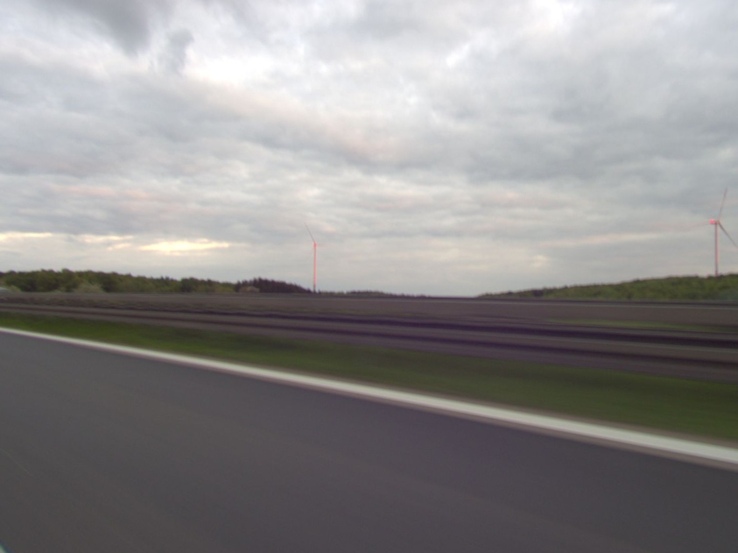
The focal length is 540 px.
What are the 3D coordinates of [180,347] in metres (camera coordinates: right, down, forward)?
(-4.17, 1.53, 12.38)

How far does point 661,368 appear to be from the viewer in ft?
17.5

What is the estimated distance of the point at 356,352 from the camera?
9.62m

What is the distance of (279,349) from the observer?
1074 centimetres

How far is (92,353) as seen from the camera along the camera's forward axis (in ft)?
41.5

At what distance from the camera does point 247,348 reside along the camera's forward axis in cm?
1122

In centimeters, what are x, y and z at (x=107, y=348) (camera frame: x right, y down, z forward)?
(-618, 166, 1331)

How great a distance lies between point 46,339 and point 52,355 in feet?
14.8

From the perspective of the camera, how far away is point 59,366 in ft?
34.7

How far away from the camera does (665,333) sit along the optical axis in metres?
7.51

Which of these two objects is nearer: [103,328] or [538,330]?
[538,330]

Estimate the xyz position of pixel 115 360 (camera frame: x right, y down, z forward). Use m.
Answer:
(-5.03, 1.62, 11.17)

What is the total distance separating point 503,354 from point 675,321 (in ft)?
6.58

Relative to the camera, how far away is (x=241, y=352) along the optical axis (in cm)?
1095

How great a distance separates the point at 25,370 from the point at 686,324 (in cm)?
1064

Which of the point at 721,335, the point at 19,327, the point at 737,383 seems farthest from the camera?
the point at 19,327

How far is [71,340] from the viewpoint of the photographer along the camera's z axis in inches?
618

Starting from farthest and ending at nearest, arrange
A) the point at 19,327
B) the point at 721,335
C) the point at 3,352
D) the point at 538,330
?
1. the point at 19,327
2. the point at 3,352
3. the point at 538,330
4. the point at 721,335

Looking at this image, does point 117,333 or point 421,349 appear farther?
point 117,333

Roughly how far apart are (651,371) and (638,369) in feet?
0.40

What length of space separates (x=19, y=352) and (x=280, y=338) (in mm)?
7254

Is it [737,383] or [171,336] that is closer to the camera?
[737,383]

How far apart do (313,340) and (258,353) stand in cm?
178
